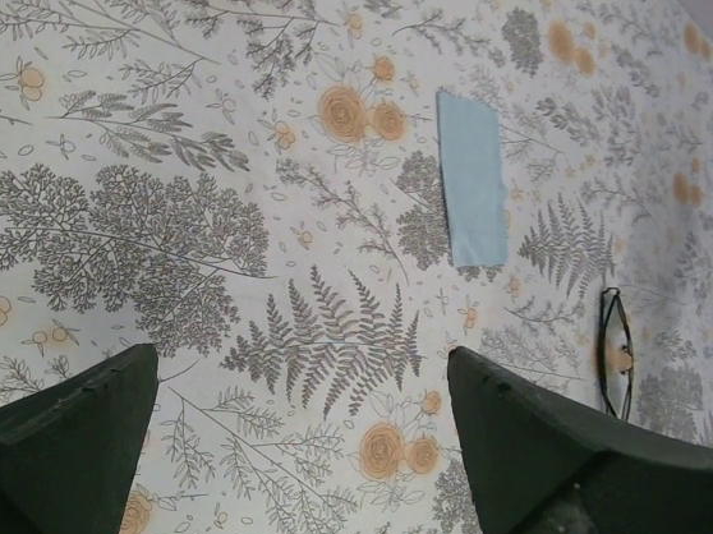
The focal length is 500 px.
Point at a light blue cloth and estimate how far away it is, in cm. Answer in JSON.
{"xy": [473, 178], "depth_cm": 40.8}
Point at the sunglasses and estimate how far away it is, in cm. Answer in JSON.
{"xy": [617, 353], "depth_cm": 51.1}
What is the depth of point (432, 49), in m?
0.393
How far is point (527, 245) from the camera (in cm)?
44.3
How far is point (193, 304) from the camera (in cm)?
28.7
